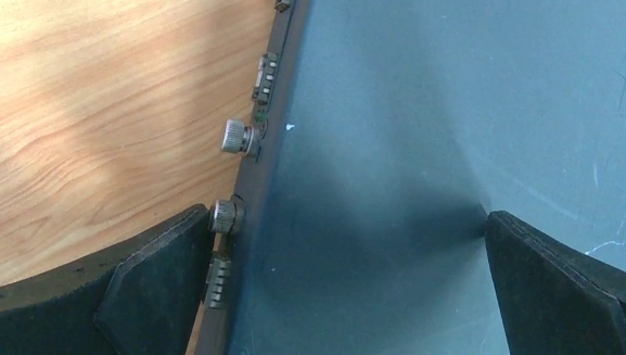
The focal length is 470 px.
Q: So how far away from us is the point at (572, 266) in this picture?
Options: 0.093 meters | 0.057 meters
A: 0.093 meters
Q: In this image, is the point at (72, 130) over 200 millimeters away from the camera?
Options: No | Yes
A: No
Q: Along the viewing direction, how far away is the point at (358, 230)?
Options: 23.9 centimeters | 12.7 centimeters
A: 12.7 centimeters
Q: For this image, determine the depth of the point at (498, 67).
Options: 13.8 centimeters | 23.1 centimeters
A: 13.8 centimeters
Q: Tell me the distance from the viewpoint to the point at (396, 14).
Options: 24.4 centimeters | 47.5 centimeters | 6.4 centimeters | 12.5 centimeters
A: 12.5 centimeters
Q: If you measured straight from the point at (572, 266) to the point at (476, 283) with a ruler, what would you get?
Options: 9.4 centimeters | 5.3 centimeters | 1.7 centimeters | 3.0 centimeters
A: 5.3 centimeters
